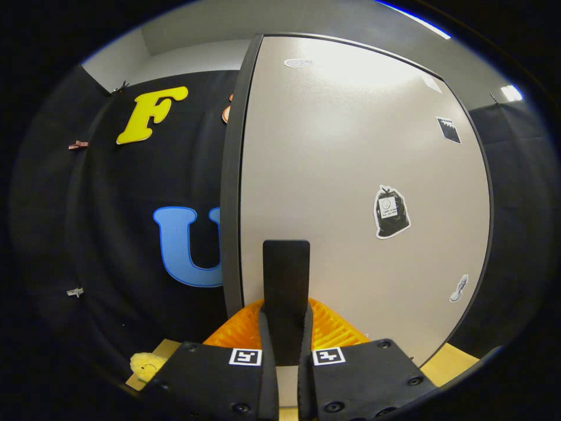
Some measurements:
- So how far away from us is the flat black door handle located at [286, 263] in this picture?
- Approximately 0.112 m.
- For this image, determine the depth of the shoe cabinet door located at [353, 175].
- Roughly 0.150 m.
- What's the as-the-crow-flies distance from the shoe cabinet door located at [353, 175] to the flat black door handle located at [286, 263]?
- Approximately 0.098 m.
